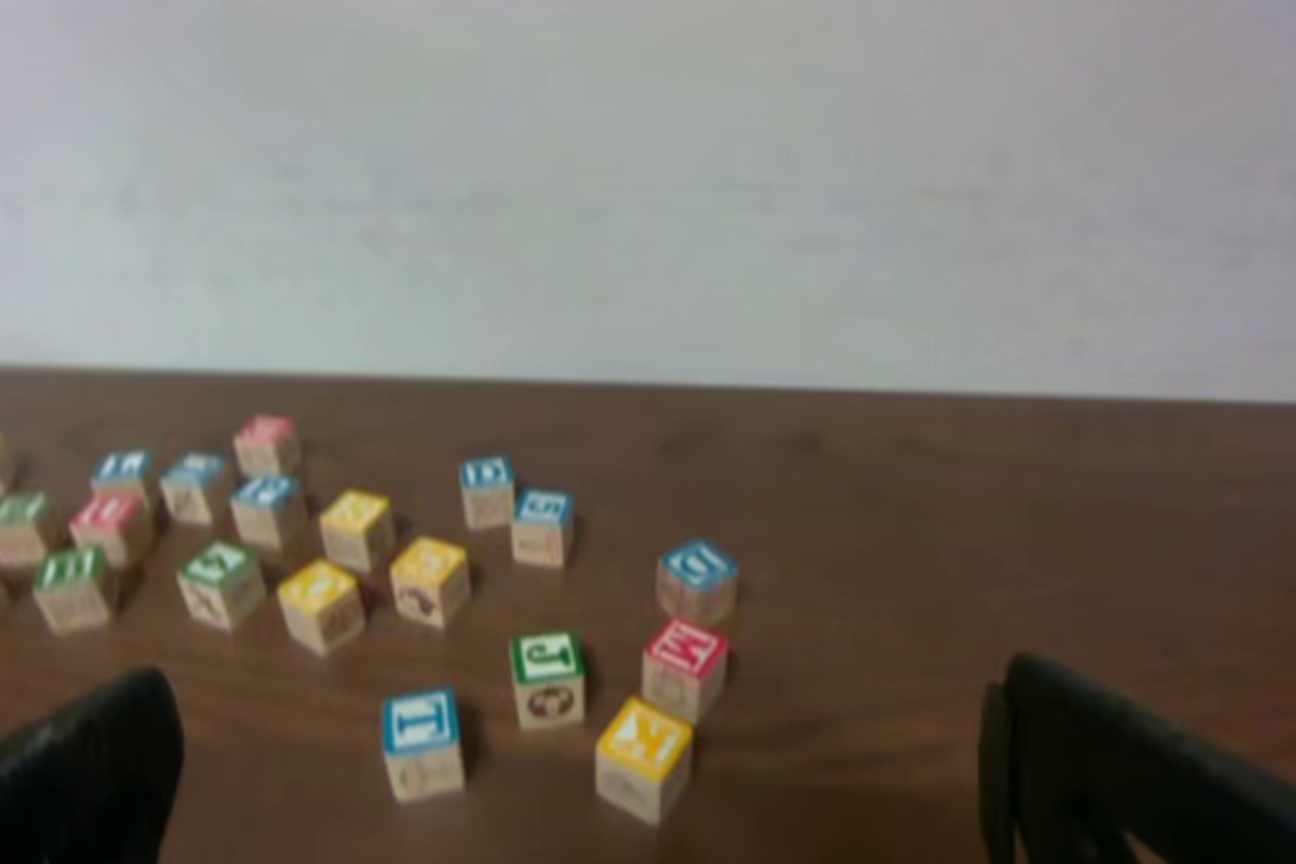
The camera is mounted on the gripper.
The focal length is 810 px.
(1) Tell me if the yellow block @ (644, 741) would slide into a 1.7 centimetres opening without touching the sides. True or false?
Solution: false
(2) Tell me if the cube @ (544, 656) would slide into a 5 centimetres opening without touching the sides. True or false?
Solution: true
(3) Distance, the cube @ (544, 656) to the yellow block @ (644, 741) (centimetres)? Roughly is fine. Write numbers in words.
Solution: six centimetres
